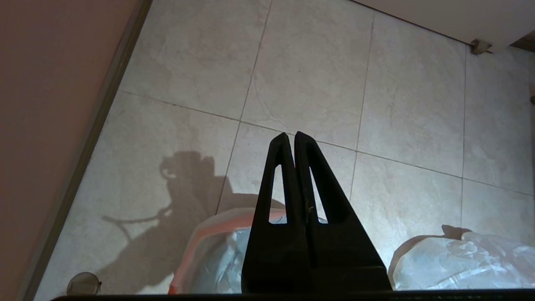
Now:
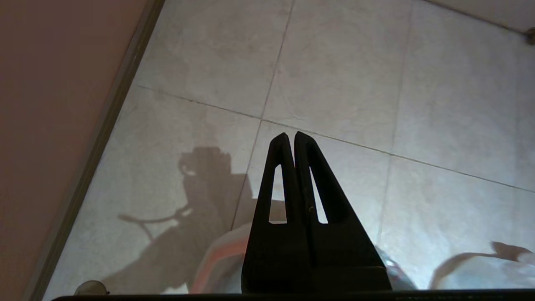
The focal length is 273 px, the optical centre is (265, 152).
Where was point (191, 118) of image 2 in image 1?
[175, 121]
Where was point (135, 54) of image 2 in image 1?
[121, 63]
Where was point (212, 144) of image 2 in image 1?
[195, 145]
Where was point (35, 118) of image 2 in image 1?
[33, 122]
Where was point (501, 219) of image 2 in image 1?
[450, 206]
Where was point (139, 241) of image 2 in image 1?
[128, 234]
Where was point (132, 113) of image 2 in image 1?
[119, 117]
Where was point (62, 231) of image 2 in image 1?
[54, 228]
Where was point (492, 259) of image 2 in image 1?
[442, 240]
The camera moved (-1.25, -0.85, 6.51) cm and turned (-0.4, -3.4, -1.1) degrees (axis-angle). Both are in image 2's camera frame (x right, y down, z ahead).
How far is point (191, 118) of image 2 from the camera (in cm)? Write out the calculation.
Same point in image 1: (175, 121)
Lens distortion: small
Without the rotation = (175, 121) rotated by (0.4, 3.4, 1.1) degrees = (193, 118)
Shift in x = 193 - 191 = 2 px, too small to triangulate
Depth by eye: about 62.6 cm
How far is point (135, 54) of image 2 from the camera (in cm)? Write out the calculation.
Same point in image 1: (121, 63)
Lens distortion: small
Without the rotation = (121, 63) rotated by (0.4, 3.4, 1.1) degrees = (142, 61)
Shift in x = 142 - 135 = 7 px, too small to triangulate
Depth by eye: about 62.6 cm
